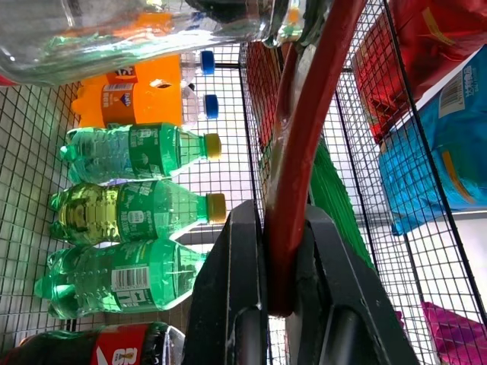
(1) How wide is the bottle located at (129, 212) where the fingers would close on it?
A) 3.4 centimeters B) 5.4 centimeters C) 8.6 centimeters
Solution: B)
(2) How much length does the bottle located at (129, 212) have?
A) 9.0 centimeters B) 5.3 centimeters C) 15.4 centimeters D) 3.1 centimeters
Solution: C)
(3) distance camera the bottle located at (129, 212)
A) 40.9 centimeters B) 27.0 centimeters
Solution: B)
